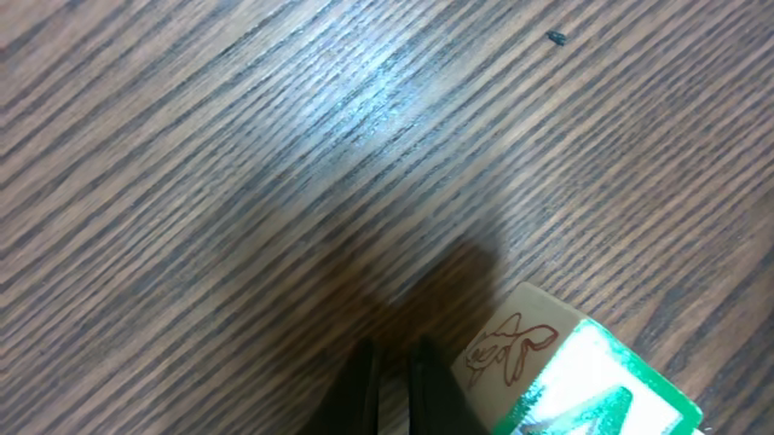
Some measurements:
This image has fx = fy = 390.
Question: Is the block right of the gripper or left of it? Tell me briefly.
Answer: Right.

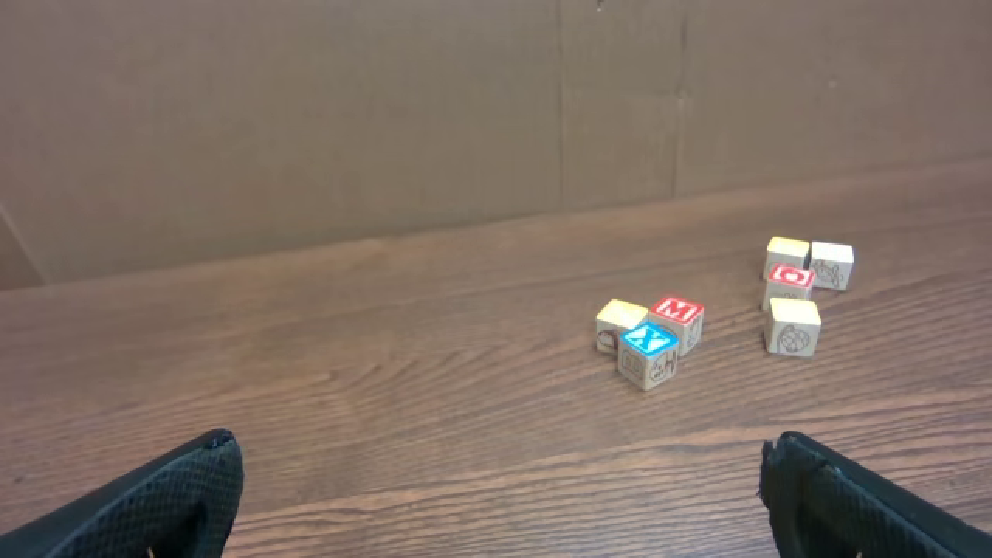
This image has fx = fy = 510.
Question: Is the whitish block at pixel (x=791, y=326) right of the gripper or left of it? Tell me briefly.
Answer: Right.

